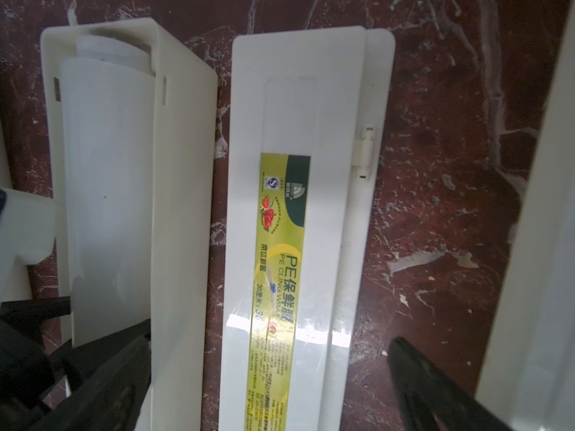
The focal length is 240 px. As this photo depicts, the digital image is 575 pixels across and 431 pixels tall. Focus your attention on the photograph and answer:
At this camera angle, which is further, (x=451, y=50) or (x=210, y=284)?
(x=210, y=284)

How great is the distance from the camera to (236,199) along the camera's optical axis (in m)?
0.15

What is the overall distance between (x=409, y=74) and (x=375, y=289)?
13.1 centimetres

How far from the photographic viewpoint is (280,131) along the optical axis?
14.1 centimetres

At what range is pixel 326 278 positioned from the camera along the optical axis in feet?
0.49

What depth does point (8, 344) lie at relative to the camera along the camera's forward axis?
0.11 meters

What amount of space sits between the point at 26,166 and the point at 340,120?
0.34 meters

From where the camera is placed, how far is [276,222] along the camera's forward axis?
0.15m

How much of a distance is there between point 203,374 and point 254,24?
27.9 centimetres

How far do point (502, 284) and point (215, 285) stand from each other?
19.9cm

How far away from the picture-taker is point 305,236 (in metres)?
0.15

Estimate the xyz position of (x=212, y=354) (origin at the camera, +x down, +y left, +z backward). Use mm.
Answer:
(120, 70, -221)

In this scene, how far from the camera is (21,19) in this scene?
0.711ft

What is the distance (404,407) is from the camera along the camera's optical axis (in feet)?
0.30

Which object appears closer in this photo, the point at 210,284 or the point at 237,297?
the point at 237,297

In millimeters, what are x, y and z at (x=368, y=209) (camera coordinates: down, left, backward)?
(-3, -47, -148)

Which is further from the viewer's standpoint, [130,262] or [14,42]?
[14,42]

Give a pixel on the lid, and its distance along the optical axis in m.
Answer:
(333,149), 0.137 m
